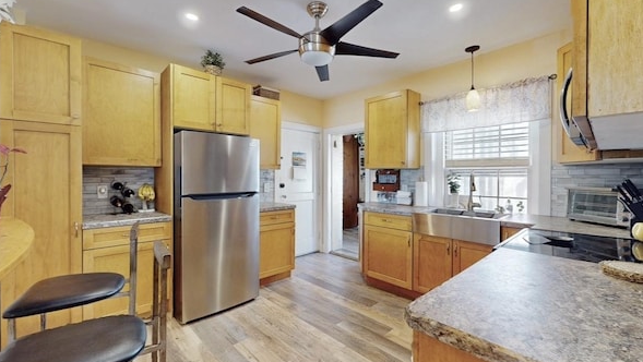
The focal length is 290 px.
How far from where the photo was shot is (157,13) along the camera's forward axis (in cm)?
221

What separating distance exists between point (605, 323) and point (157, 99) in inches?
123

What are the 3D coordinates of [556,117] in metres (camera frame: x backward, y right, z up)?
(-2.52, 2.01, 0.55)

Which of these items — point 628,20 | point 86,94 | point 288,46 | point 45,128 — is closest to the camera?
point 628,20

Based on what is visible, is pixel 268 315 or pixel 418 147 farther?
pixel 418 147

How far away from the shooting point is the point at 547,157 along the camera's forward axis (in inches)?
104

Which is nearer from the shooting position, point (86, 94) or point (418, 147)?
point (86, 94)

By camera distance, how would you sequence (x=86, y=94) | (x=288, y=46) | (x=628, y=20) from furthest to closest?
(x=288, y=46) > (x=86, y=94) > (x=628, y=20)

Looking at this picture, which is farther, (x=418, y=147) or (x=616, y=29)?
(x=418, y=147)

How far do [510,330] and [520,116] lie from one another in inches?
106

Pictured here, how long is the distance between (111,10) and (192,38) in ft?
2.03

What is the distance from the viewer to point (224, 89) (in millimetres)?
2874

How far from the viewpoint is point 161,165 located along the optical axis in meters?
2.64

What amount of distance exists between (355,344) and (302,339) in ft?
1.30

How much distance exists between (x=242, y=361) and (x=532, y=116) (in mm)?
3074

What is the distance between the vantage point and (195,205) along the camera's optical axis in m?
2.44

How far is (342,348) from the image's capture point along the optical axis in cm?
210

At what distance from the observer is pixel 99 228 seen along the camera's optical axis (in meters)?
2.16

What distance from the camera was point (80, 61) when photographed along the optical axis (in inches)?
81.7

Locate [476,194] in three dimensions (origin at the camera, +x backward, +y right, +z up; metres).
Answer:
(-3.15, 1.67, -0.15)

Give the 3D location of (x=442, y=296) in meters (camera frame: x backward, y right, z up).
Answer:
(-0.76, 0.32, -0.30)

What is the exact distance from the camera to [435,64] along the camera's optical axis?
3.23m

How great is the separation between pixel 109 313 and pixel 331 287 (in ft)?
6.69
